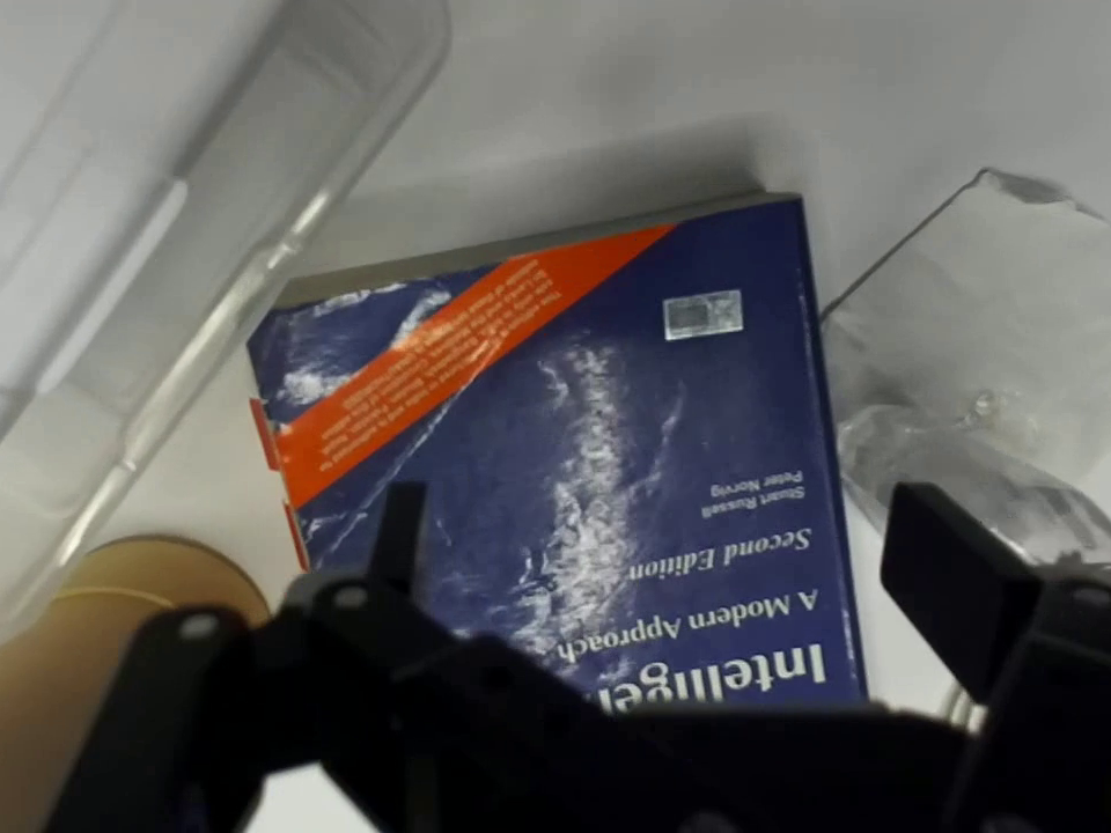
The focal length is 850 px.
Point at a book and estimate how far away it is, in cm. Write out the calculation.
Location: (580, 439)
Edge pixels: (288, 520), (834, 446)
Apparent size = √((834 − 288)² + (520 − 446)²) = 551 px
Physical size ≈ 18.8 cm
Distance = focal length × physical size / apparent size = 850 × 18.8 / 551 = 29.0 cm
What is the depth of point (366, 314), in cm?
27.4
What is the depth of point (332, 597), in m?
0.114
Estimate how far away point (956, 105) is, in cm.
30.1
